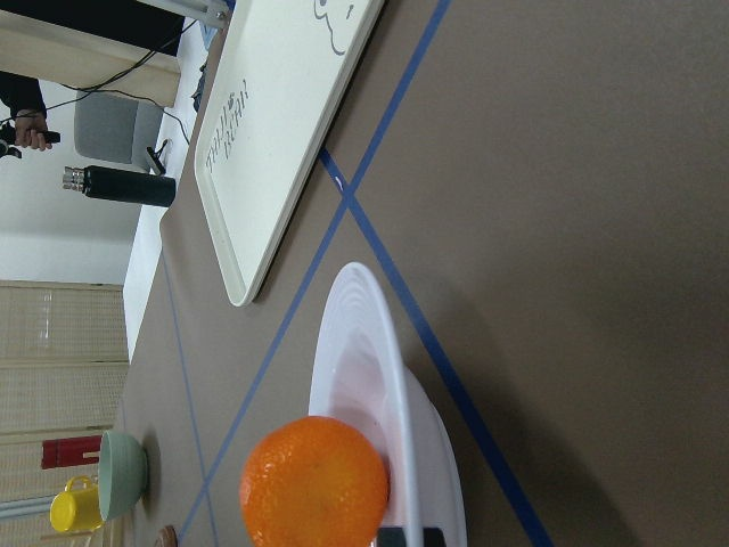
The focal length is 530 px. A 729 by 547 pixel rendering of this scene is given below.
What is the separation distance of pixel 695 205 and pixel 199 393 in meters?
0.563

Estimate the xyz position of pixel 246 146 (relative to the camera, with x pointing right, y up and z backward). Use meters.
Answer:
(-0.120, 0.126, -0.531)

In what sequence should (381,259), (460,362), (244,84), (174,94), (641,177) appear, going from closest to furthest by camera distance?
(641,177) < (460,362) < (381,259) < (244,84) < (174,94)

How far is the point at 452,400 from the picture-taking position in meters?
0.260

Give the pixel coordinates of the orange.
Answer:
(317,481)

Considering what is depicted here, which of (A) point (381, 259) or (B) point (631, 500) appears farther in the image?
(A) point (381, 259)

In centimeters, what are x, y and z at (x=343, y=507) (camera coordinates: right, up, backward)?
(-0.8, -8.8, -19.6)

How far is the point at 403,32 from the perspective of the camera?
31.9 centimetres

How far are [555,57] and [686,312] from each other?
11.9 centimetres

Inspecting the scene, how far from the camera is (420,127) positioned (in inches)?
11.77

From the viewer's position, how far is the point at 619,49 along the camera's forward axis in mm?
200

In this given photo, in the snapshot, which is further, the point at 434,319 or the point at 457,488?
the point at 434,319

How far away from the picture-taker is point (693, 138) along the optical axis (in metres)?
0.176

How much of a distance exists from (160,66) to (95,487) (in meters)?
0.932

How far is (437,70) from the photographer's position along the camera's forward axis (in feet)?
0.947

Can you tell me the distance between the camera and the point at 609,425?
0.634 feet

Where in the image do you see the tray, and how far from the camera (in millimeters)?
(286, 137), 448 millimeters

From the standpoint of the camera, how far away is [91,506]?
87.5 cm

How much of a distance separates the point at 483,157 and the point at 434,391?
12.0cm
